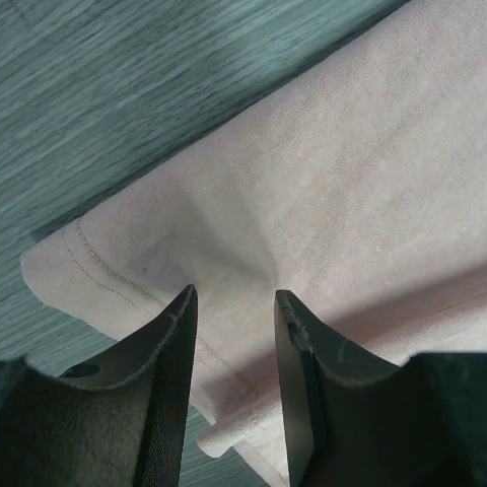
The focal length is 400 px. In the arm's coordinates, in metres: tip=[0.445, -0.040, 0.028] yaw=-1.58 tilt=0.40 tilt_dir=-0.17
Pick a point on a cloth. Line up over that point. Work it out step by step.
Cloth: at (394, 190)
Going straight down, the gripper lands at: (236, 277)
Gap right in the image ≈ 0.058 m
Gap up in the image ≈ 0.037 m
Image right, in the arm's axes = (cos(yaw), sin(yaw)) = (cos(-1.58), sin(-1.58)) = (-0.009, -1.000)
Image up, in the arm's axes = (-sin(yaw), cos(yaw)) = (1.000, -0.009)
Move = gap right · image right + gap up · image up = 0.058 · (-0.009, -1.000) + 0.037 · (1.000, -0.009) = (0.036, -0.058) m
Goal = tip + move = (0.445, -0.040) + (0.036, -0.058) = (0.481, -0.098) m
Distance to move = √(0.036² + (-0.058)²) = 0.068 m
Lined up to begin with (within 0.02 m)? 0.068 ≥ 0.02, so no
